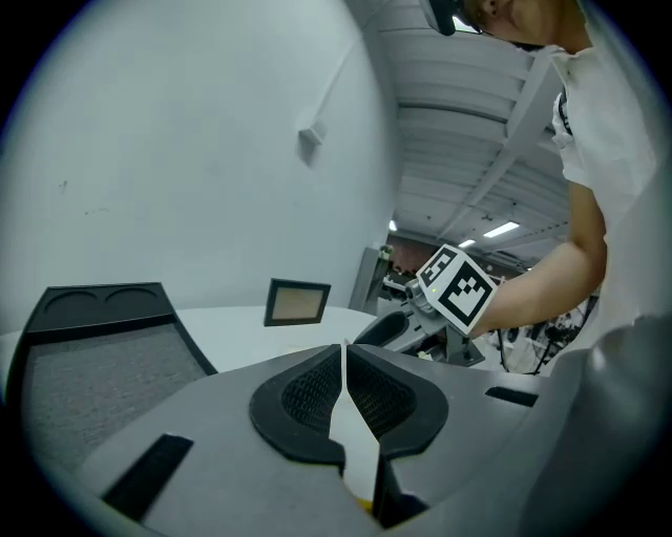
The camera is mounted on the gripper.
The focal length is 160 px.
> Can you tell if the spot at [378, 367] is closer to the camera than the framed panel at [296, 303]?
yes
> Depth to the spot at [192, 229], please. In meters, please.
Roughly 0.263 m.
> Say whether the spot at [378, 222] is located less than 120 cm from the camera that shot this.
no
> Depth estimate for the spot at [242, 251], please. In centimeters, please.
Close to 39.2 cm.
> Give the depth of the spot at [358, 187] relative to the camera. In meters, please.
Maybe 0.935 m.
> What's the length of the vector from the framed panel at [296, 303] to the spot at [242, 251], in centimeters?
It's about 21.1 cm.
